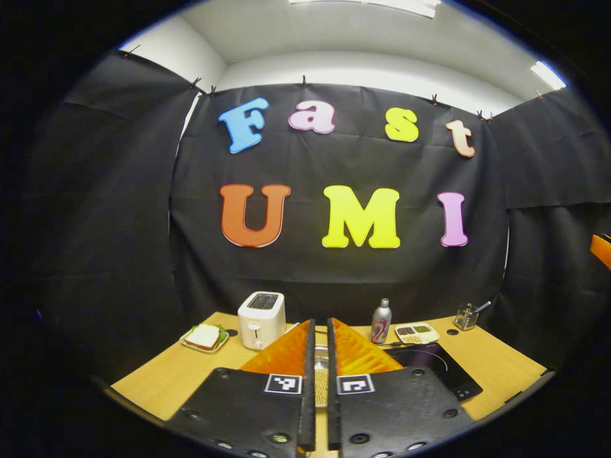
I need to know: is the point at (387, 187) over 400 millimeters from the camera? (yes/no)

yes

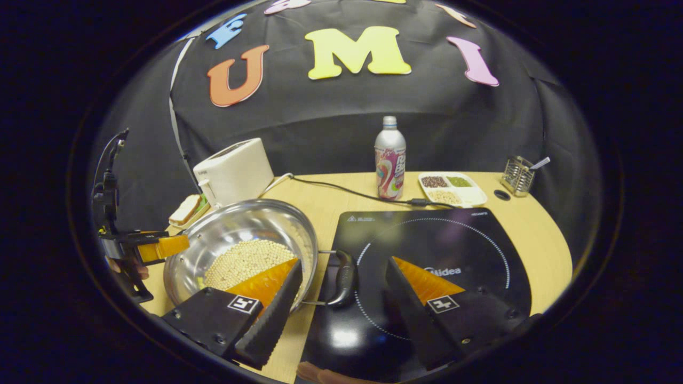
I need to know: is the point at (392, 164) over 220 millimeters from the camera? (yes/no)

yes

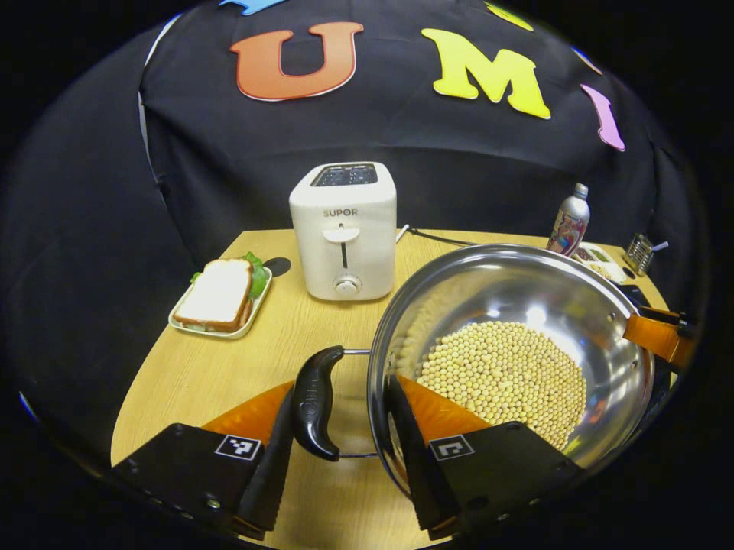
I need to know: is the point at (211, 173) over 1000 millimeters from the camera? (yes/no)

no

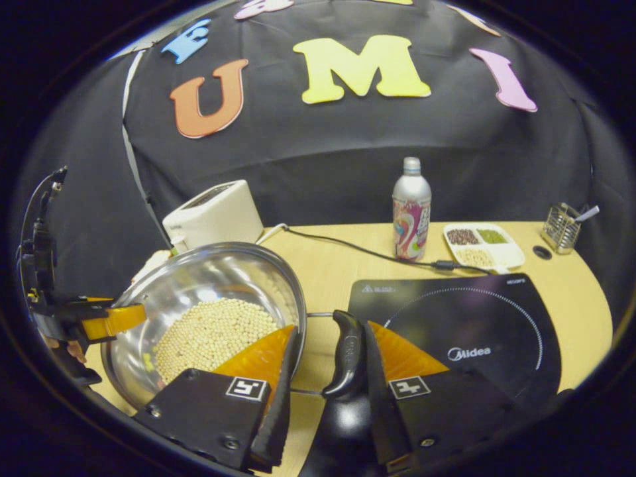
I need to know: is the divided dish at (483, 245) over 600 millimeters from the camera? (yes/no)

no

